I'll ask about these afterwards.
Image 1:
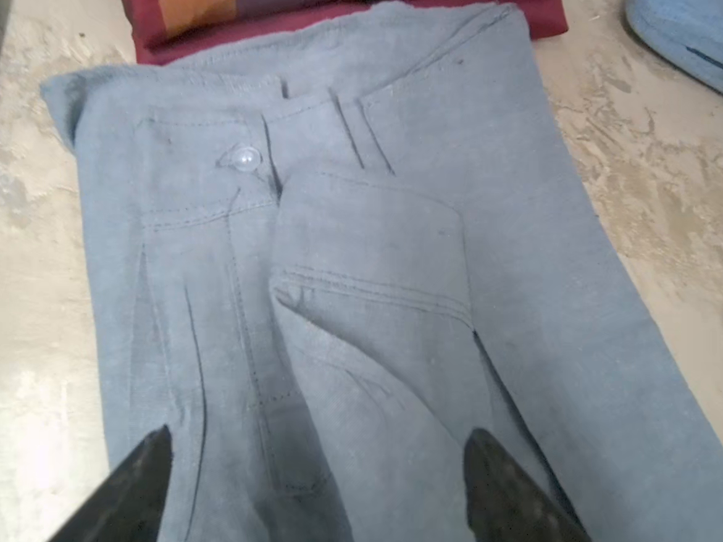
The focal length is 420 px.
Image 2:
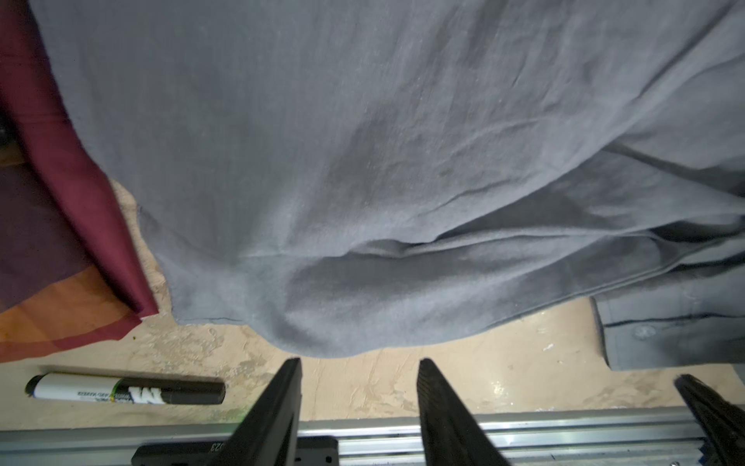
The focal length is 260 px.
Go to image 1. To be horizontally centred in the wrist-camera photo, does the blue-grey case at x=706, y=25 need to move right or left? left
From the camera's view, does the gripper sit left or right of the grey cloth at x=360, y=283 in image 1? left
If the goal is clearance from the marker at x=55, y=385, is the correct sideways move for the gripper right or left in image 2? right
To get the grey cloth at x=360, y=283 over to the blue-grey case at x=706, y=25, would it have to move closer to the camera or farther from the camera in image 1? farther
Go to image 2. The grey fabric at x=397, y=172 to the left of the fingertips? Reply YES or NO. NO
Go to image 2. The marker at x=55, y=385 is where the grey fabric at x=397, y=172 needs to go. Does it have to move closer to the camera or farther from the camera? farther
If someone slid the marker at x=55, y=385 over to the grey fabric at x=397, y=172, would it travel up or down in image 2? up
